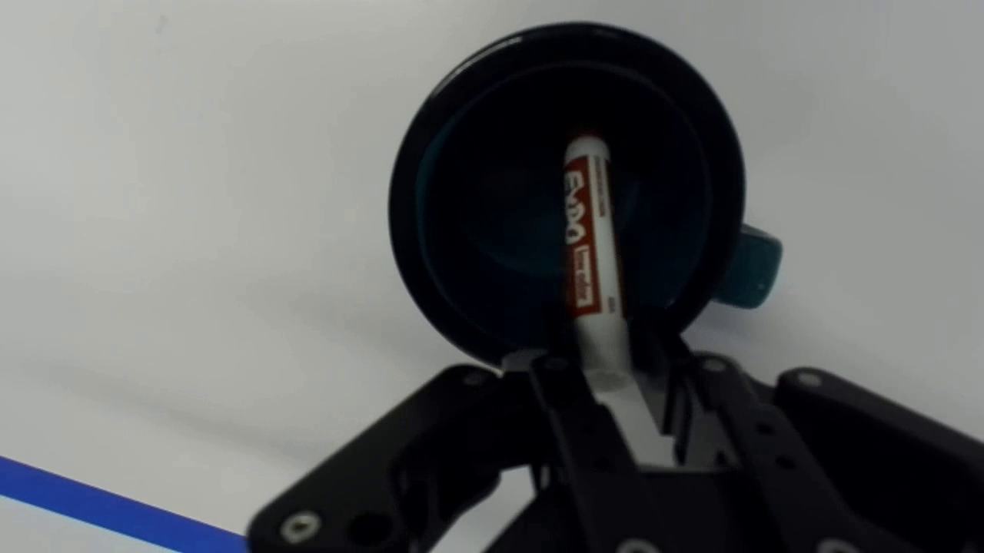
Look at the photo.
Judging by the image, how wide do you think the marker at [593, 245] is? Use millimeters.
15 millimetres
